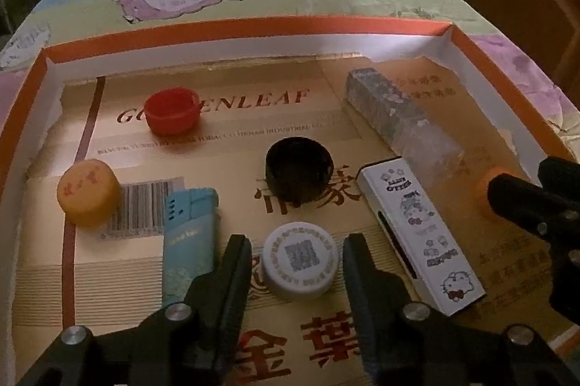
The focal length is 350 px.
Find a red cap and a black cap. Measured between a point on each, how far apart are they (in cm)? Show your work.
Red cap: at (173, 111), depth: about 17.6 cm
Black cap: at (300, 167), depth: about 15.3 cm
Offset in the image plane: about 7.2 cm
Depth offset = 17.6 - 15.3 = 2.3 cm
Distance = sqrt(offset in the image plane^2 + depth offset^2) = sqrt(7.2^2 + 2.3^2) = 7.6 cm
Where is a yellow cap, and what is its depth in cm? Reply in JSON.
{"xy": [88, 193], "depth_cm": 12.9}
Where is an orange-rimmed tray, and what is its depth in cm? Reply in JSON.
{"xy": [39, 74], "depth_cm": 16.8}
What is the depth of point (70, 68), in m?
0.189
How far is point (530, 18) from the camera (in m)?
0.559
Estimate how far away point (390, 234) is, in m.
0.142
